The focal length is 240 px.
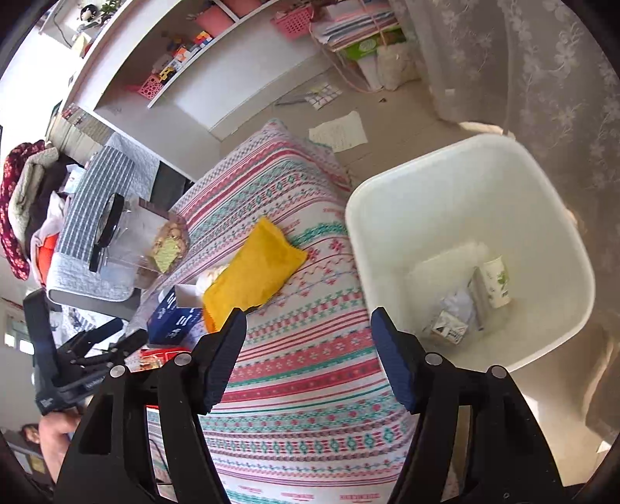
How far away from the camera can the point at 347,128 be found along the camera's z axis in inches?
26.05

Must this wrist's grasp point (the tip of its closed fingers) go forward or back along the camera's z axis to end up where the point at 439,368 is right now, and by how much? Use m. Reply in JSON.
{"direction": "back", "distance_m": 0.062}

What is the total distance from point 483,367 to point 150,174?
1.232 metres

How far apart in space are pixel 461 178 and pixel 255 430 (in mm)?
375

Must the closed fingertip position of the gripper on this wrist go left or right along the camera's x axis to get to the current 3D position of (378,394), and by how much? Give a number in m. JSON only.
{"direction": "right", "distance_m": 0.056}

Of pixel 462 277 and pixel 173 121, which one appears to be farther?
pixel 173 121

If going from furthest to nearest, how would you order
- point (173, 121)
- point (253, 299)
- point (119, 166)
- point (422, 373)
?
point (173, 121) → point (119, 166) → point (253, 299) → point (422, 373)

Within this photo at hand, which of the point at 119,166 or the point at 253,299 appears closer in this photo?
the point at 253,299

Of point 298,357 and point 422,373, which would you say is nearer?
point 422,373

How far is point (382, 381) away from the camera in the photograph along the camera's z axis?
0.578ft

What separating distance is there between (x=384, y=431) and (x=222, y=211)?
1.190 ft

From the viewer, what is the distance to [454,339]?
0.274 m

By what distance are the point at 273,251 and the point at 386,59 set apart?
663 millimetres

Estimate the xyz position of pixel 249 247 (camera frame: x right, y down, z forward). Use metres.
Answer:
(-0.067, -0.006, 0.258)

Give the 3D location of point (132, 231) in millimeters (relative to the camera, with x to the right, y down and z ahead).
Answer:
(-272, -33, 291)

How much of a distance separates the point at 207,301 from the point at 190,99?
1.056 metres

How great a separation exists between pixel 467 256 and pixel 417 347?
0.387 metres

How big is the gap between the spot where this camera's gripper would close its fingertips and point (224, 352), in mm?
56

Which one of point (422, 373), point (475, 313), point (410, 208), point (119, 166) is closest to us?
point (422, 373)

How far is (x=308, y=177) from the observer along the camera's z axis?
0.306 metres

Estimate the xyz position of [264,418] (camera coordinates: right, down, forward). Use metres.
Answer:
(-0.051, 0.182, 0.213)

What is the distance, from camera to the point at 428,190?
0.250m

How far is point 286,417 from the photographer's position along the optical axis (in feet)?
0.659

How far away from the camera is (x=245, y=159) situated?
382 mm

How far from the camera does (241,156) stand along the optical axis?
0.388 meters

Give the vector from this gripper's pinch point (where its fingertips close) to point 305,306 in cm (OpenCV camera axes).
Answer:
(-0.5, 1.6, 10.2)

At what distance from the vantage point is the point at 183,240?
0.380 metres
